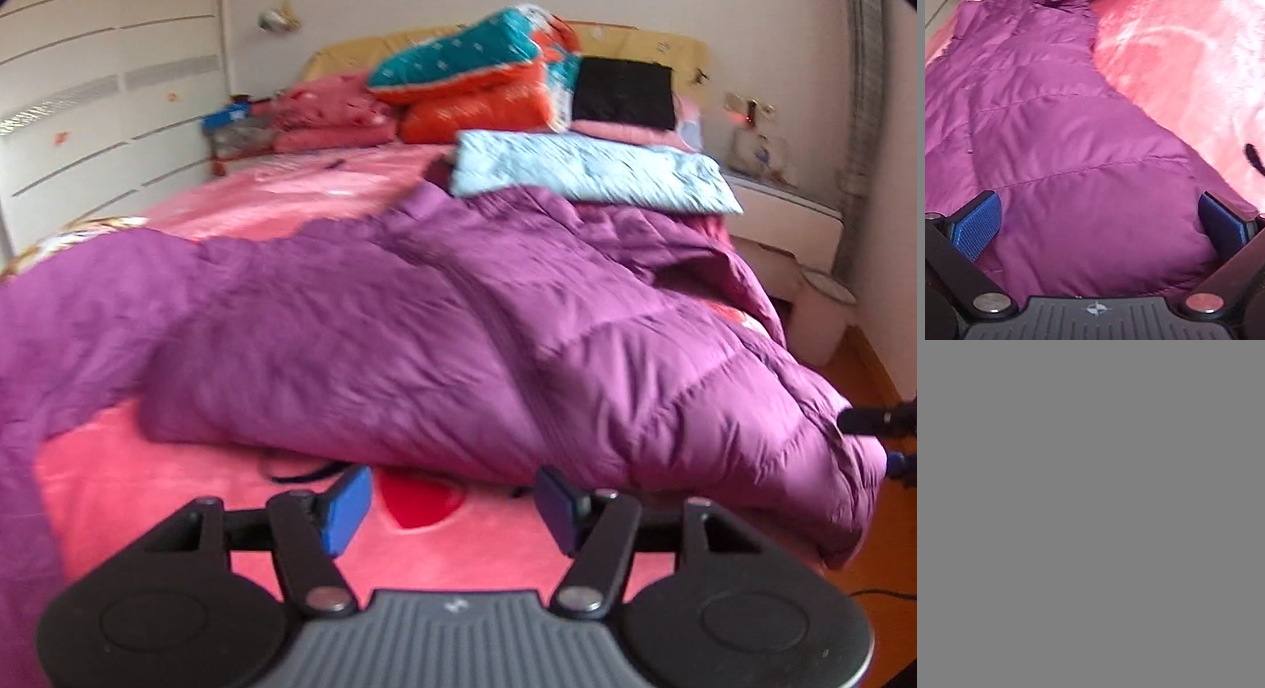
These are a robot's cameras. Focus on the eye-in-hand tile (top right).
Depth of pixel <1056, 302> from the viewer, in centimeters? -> Somewhere near 6.3 centimeters.
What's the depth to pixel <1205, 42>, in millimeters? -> The depth is 229 millimeters.
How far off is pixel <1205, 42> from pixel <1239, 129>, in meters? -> ~0.067 meters
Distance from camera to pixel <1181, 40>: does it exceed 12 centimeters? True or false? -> true
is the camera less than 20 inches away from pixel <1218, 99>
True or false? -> true
